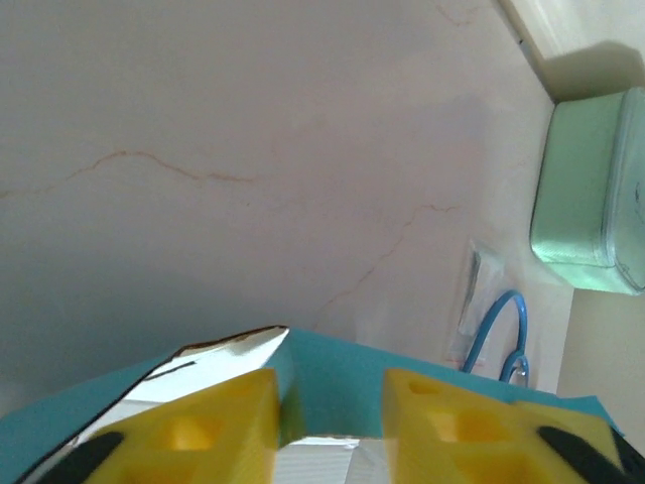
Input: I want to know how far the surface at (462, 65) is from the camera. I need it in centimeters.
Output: I'd estimate 37.2 cm.
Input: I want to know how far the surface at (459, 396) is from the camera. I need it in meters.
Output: Looks like 0.074 m.
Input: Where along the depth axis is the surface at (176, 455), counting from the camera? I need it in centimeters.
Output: The depth is 5.9 cm.
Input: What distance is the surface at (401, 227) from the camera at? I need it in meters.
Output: About 0.325 m.
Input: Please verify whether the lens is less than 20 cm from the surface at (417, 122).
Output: no
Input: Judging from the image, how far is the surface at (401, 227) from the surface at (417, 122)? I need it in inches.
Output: I get 3.5 in.
